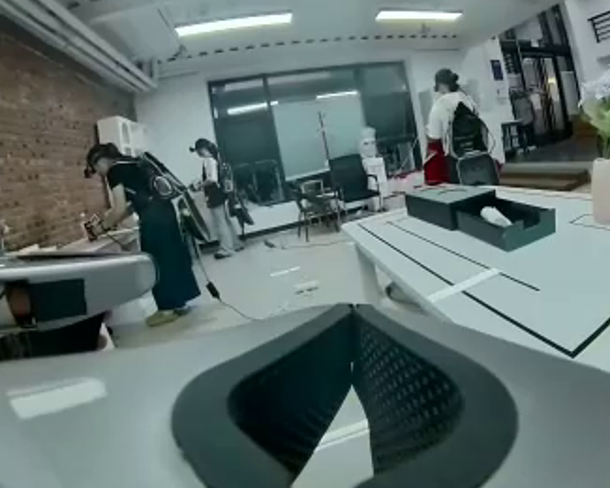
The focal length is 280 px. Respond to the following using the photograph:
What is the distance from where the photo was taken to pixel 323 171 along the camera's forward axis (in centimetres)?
451.0

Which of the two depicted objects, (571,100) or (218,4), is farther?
(571,100)

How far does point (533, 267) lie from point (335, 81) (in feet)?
15.181

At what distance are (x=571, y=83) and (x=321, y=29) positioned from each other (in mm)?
4545

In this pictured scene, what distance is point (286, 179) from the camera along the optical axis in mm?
4506

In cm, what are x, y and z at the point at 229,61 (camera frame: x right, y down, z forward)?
(-127.9, -275.5, 383.4)

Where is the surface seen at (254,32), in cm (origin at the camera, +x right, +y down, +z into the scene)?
(-81.1, -281.0, 322.1)

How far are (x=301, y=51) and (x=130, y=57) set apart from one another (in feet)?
8.486

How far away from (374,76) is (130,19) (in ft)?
11.940

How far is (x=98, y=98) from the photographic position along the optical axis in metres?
2.860

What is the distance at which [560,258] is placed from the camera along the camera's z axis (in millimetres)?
349

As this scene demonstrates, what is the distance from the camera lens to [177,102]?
3972 millimetres

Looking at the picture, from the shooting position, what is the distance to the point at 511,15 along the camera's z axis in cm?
260.9

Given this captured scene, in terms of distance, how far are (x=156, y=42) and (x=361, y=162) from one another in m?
3.281

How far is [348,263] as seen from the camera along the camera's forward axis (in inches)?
106.90

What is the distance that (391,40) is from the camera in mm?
3822

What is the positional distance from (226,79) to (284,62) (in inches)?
38.20

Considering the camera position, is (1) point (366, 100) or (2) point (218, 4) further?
(1) point (366, 100)

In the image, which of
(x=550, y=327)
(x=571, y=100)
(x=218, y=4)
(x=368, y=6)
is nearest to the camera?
(x=550, y=327)

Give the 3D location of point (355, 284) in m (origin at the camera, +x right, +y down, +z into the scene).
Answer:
(0.396, 0.329, 2.285)

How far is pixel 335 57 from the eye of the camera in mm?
3922

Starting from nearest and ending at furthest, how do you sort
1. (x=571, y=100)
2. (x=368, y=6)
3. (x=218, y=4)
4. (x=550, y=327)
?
1. (x=550, y=327)
2. (x=218, y=4)
3. (x=368, y=6)
4. (x=571, y=100)
